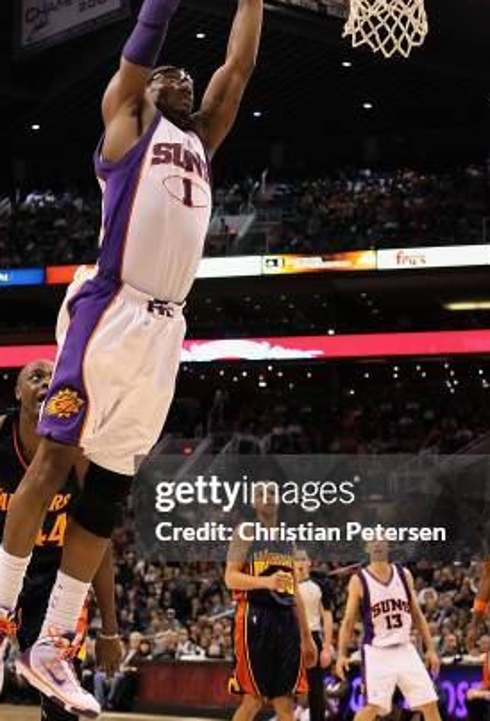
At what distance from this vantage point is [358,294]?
28.0 metres

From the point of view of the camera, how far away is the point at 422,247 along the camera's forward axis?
26119 mm

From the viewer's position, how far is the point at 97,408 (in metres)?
3.80

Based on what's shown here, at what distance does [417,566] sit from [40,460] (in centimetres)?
1579

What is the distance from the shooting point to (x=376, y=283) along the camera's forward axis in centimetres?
2679

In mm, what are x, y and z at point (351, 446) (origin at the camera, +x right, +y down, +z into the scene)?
(2194, 1770, 25553)

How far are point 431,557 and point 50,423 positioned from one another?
16821 mm

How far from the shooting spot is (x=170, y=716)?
16.2 metres

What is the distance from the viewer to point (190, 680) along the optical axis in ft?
53.5

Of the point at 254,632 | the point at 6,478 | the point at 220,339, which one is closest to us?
the point at 6,478

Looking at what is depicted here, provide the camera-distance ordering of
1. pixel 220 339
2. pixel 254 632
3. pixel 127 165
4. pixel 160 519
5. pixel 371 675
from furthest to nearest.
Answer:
pixel 220 339, pixel 160 519, pixel 371 675, pixel 254 632, pixel 127 165

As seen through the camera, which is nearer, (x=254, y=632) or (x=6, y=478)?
(x=6, y=478)

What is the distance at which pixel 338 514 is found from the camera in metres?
20.1

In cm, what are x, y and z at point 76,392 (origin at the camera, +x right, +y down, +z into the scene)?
(-52, 10, 378)

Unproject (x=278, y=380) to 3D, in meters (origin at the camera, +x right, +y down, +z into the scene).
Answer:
(0.80, 0.48, 30.03)

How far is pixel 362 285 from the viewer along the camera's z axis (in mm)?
26983

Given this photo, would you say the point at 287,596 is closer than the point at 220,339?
Yes

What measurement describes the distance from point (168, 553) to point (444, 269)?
9229mm

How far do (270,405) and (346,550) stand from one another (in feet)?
35.5

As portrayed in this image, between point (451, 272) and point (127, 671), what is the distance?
12633mm

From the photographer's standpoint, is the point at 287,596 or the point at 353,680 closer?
the point at 287,596

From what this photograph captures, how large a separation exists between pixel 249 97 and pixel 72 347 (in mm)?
24523

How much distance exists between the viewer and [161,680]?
16.6 meters
